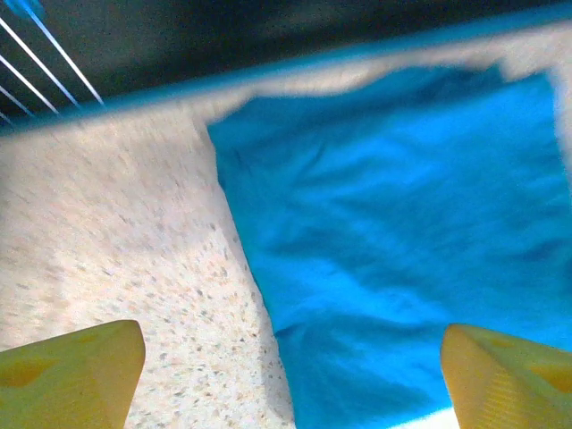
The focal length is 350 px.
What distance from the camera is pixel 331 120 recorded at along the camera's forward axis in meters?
0.248

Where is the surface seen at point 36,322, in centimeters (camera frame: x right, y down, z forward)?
(-16.7, 7.2, 23.0)

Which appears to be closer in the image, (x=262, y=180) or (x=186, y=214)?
(x=262, y=180)

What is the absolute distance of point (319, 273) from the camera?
0.209 m

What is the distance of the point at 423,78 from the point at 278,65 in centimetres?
11.7

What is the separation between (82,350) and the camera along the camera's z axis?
73 mm

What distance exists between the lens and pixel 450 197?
230 mm

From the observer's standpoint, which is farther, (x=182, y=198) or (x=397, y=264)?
(x=182, y=198)

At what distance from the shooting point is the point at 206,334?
0.230m

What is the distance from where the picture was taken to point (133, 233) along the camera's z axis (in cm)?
24.8

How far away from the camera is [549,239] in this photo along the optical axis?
0.745 feet

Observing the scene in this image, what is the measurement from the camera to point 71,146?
26.5cm

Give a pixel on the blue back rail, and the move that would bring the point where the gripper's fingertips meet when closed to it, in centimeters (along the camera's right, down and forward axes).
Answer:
[268,71], offset (-1.6, -15.4, 19.7)

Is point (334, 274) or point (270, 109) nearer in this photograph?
point (334, 274)

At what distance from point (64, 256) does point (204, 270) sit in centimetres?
9.9

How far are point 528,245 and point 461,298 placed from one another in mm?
66

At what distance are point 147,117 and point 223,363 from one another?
7.58 inches

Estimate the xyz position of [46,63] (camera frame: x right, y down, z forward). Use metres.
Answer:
(-0.166, -0.104, 0.238)
